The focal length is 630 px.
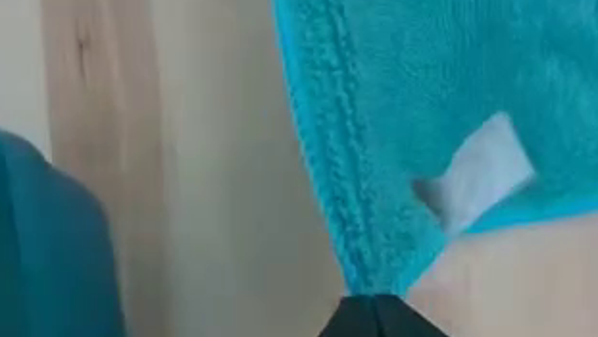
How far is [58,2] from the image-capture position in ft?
0.713

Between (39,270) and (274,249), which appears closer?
(39,270)

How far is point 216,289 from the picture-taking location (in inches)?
7.88

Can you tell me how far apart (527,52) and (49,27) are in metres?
0.158

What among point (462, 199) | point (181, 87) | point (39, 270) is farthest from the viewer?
point (181, 87)

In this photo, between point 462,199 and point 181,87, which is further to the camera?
point 181,87

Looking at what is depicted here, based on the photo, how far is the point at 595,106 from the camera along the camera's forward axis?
191 millimetres

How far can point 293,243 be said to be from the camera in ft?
0.654

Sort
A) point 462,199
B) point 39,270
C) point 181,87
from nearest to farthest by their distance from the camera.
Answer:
point 39,270 < point 462,199 < point 181,87

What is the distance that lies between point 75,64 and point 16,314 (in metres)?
0.086

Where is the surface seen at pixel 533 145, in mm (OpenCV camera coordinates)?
(72, -7, 192)

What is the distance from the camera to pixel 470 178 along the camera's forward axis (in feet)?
0.621

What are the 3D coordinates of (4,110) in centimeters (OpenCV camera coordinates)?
(-10.0, -1.9, 21.5)

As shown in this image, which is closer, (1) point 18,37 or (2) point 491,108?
(2) point 491,108

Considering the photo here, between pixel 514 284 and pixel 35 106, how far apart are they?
0.549ft

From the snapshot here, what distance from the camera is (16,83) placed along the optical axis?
0.216 metres

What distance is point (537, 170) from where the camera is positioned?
19.1 cm

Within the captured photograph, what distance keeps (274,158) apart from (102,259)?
62 millimetres

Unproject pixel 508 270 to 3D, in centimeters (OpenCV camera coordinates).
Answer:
(6.5, 3.2, 19.2)

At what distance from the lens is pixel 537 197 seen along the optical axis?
0.191 meters

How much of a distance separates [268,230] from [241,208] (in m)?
0.011

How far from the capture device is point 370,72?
0.193 metres

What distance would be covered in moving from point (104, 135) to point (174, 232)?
40 mm
